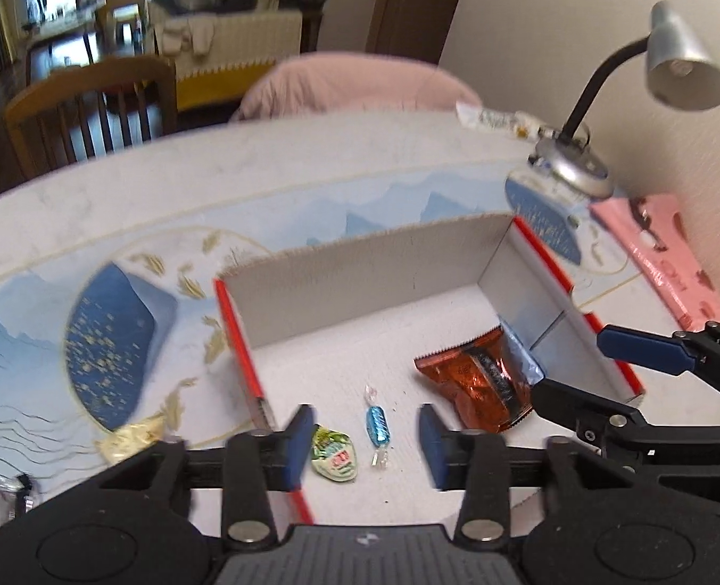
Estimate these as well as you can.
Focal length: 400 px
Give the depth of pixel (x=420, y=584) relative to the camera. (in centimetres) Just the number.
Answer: 4.5
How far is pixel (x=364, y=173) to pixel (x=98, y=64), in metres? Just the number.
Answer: 0.708
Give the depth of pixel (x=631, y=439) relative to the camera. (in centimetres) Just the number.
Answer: 10.3
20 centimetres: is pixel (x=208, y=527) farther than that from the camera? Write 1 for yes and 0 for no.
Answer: 1
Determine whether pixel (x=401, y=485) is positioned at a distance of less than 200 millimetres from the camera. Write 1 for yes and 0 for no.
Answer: 0
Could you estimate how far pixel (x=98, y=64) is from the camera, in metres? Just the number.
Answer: 0.647
